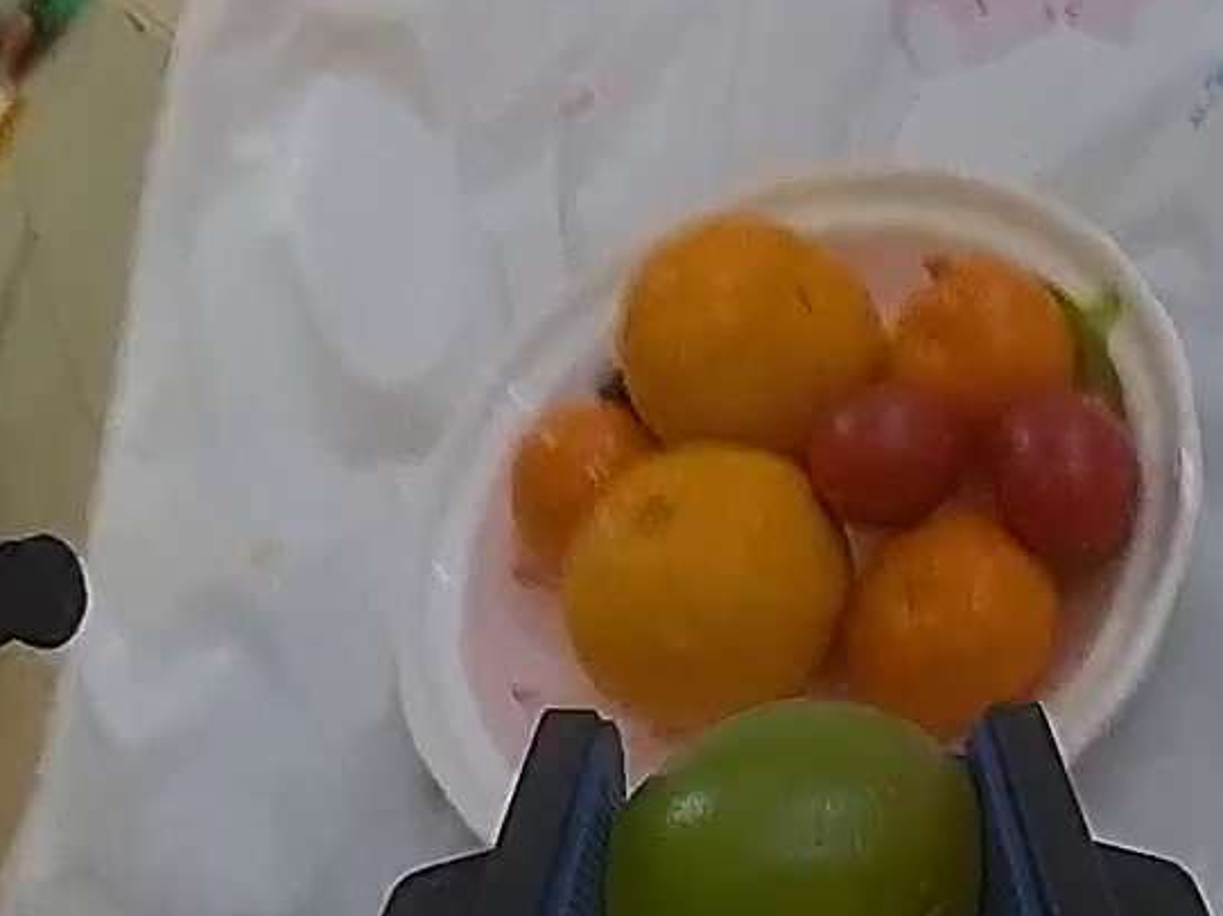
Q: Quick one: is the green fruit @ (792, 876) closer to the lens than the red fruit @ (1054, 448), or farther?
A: Closer.
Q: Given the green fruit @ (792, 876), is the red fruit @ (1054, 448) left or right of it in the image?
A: Right.
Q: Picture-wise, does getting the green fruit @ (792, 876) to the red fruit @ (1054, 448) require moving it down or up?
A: Up.
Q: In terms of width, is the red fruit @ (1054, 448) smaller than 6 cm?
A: Yes.
